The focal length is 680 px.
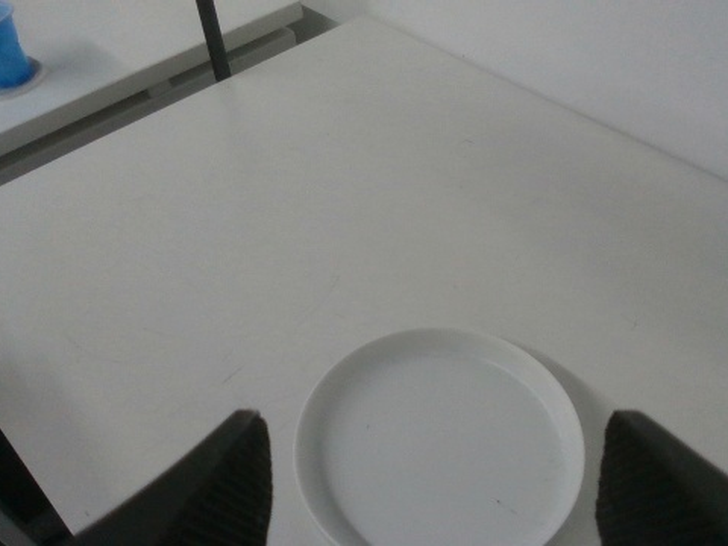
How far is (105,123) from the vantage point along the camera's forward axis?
819 mm

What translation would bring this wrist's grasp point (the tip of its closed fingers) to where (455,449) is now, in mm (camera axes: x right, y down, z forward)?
(48, 84, 332)

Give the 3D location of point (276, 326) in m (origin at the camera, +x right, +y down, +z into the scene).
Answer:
(-0.068, 0.042, 0.541)

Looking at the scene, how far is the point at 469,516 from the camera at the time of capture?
0.418 metres

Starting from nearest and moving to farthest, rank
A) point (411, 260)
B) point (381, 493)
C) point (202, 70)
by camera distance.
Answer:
point (381, 493), point (411, 260), point (202, 70)

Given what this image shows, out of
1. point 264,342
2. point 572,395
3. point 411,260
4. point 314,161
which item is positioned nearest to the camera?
point 572,395

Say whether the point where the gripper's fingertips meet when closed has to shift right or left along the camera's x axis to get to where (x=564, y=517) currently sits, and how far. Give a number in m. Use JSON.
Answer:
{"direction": "right", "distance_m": 0.107}

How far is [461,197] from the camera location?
0.629 meters

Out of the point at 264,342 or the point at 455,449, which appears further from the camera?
the point at 264,342

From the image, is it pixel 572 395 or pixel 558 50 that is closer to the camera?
pixel 572 395

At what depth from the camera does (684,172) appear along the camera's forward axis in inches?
24.77

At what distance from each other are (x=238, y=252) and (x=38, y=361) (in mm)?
176

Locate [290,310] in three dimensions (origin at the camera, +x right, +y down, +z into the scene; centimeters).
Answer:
(-5.9, 3.0, 55.2)

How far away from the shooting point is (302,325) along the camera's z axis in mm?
540

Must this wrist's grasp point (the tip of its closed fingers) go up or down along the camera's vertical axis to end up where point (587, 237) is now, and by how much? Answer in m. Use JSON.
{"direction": "up", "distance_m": 0.063}

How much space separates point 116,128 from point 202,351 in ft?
1.359

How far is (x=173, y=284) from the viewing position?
1.911ft

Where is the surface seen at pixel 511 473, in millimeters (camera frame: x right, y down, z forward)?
(95, 129, 435)

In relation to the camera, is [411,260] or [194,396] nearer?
[194,396]

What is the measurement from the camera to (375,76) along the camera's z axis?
2.588ft

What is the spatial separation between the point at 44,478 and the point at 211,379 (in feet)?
0.405

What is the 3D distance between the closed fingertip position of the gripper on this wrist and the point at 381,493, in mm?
333

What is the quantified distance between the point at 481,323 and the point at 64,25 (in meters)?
0.714

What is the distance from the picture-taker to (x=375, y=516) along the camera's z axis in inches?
16.67

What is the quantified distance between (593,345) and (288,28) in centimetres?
68.3

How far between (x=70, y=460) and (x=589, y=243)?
0.430 m

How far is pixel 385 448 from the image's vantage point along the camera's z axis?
0.455 metres
